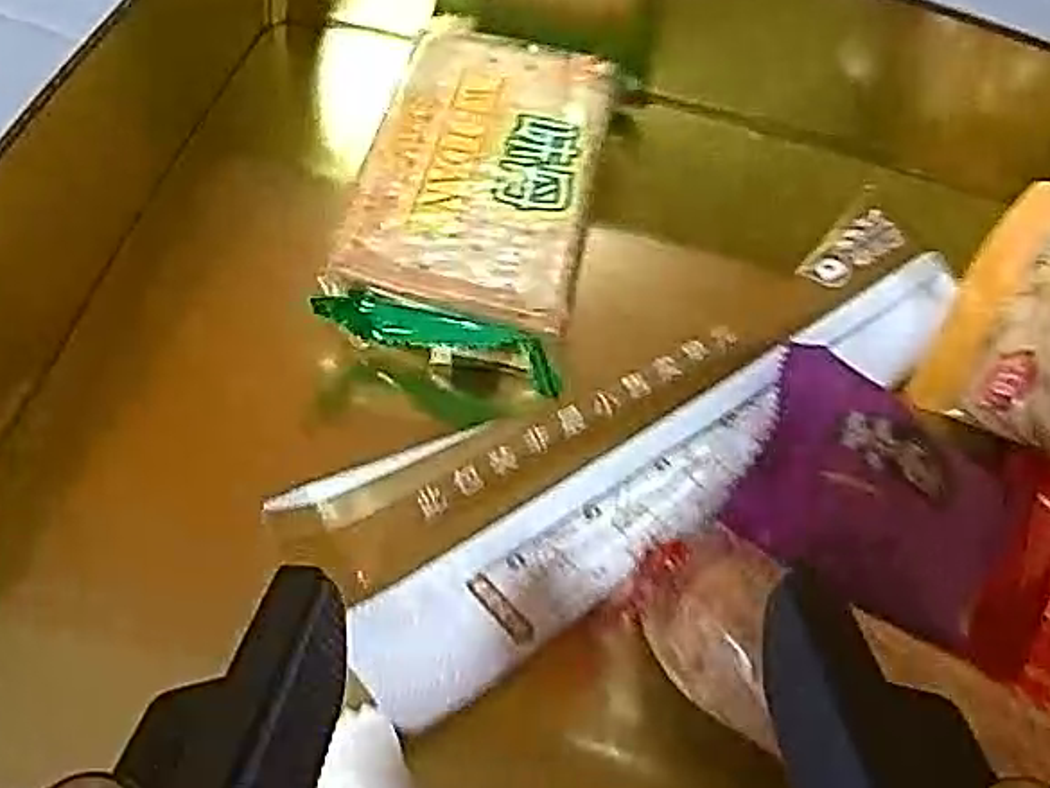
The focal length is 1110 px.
Question: Taking the purple packet as the reference point, is the cracker pack to the right or to the left in the picture? Answer in JSON.
Answer: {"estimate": "left"}

Question: left or right: which way does the purple packet go to reach the white sachet? Answer in JSON.
Answer: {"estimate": "left"}

Question: Is the cracker pack too wide to fit in a gripper that opens to 4 in? Answer in JSON.
Answer: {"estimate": false}

